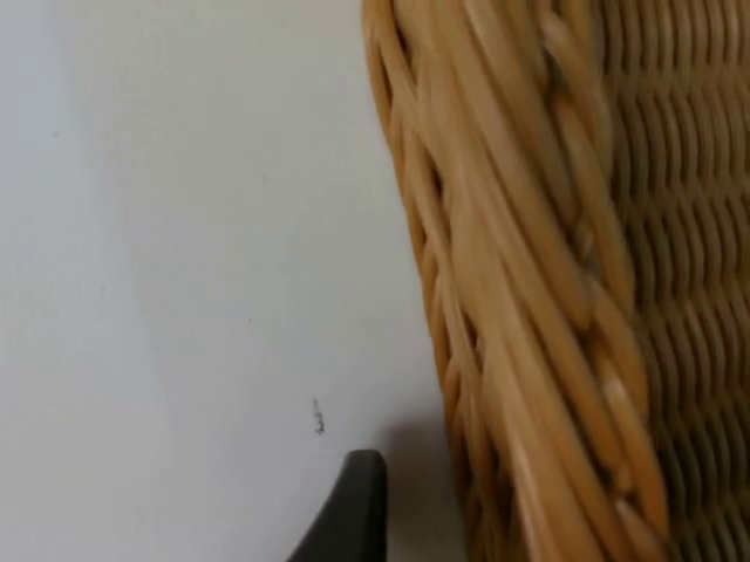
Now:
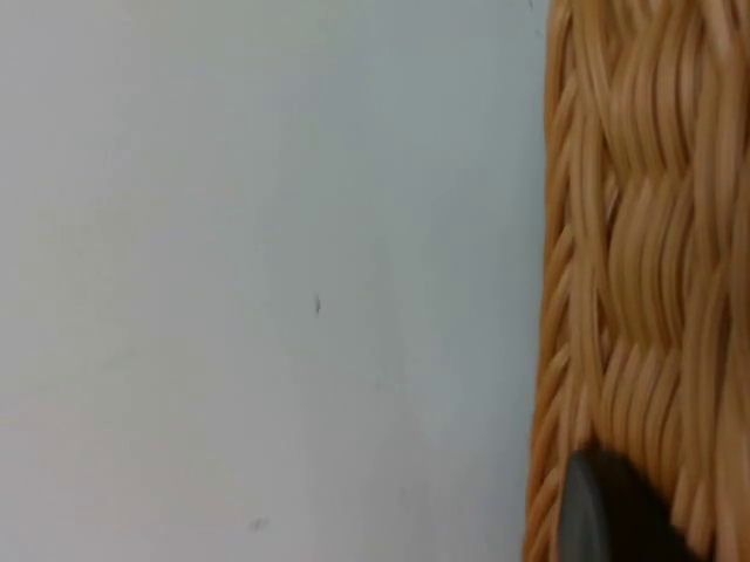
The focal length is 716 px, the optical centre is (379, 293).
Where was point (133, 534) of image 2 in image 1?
out of view
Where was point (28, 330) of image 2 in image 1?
out of view
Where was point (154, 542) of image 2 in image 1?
out of view
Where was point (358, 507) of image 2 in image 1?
out of view
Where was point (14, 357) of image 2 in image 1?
out of view
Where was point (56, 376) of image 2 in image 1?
out of view
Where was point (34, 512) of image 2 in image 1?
out of view
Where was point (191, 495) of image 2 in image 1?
out of view
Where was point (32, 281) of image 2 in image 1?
out of view
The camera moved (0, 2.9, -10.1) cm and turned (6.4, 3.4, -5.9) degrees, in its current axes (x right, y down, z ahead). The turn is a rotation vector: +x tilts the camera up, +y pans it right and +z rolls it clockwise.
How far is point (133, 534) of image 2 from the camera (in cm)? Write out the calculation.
Match in image 1: out of view, so can't triangulate
Depth: about 20.2 cm
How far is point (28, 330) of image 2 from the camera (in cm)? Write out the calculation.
Match in image 1: out of view, so can't triangulate
Depth: about 18.9 cm
